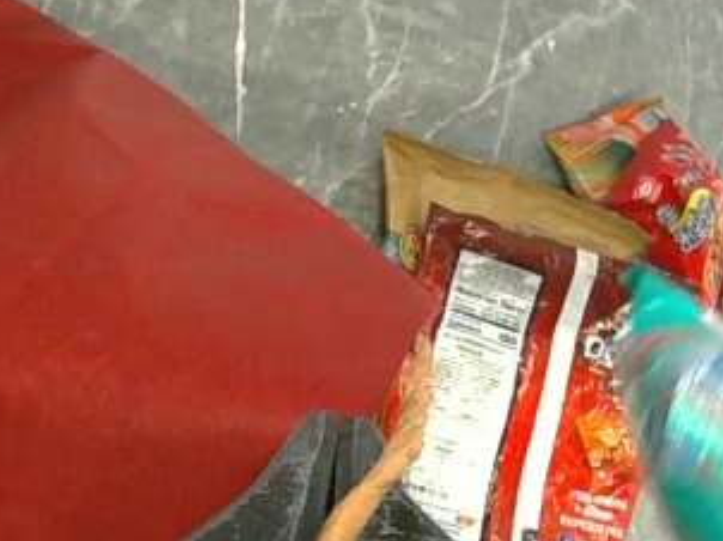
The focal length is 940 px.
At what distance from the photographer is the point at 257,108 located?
1.746 ft

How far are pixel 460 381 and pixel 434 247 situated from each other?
80mm

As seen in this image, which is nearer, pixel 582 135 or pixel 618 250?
pixel 618 250

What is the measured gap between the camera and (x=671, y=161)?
65.0cm

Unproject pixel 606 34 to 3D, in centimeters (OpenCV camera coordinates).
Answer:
(19.2, -18.4, 73.8)

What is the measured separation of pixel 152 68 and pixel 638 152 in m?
0.35

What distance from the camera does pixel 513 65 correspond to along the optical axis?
666 millimetres

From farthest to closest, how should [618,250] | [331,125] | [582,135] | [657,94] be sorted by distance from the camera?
[657,94]
[582,135]
[618,250]
[331,125]

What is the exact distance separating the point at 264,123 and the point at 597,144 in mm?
266

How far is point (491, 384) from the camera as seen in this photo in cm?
54.2

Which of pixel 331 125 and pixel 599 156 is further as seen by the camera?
pixel 599 156

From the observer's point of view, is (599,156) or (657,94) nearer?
(599,156)

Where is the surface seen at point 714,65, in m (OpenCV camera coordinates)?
(0.314, -0.181, 0.832)

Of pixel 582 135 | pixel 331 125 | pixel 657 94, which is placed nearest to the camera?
pixel 331 125

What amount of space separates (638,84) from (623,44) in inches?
1.35

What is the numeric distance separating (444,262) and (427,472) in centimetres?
12.2

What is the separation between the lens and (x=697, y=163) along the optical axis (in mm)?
657

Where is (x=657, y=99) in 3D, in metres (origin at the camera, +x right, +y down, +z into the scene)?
(0.227, -0.131, 0.720)

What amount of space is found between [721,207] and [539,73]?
161mm

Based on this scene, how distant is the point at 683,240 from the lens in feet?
2.09

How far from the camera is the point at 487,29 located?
0.65 meters

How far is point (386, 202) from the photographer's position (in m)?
0.55

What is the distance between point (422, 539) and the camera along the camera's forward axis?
0.09m
